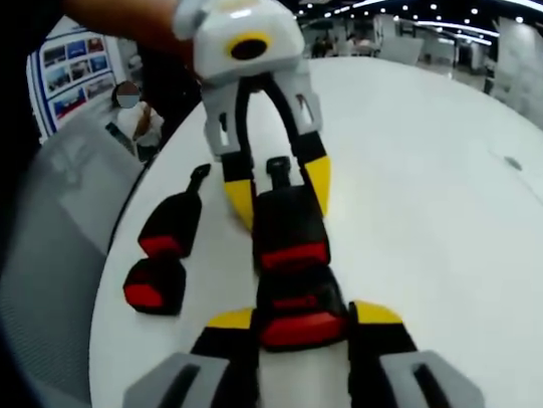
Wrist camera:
[request] How far is the surface at 346,312 from me, looking through this camera? No need to be exact.
[reply] 4 in
[request] Is the surface at 271,113 nearer to the camera than the surface at 158,201, or the other way round?
[reply] The surface at 158,201
[request] Which lies at the greater depth: the surface at 137,336 or the surface at 415,126?
[reply] The surface at 415,126
[request] camera to the surface at 133,300 distance pls
No need to be exact.
[reply] 5 in
[request] camera to the surface at 285,75 distance pls
No need to be exact.
[reply] 6 in
[request] How far is it from the surface at 346,312 over to the surface at 137,336? No need to be exact.
[reply] 7 in
[request] Find the distance between the surface at 285,75 and the surface at 133,300. No need to be exact.
[reply] 8 in
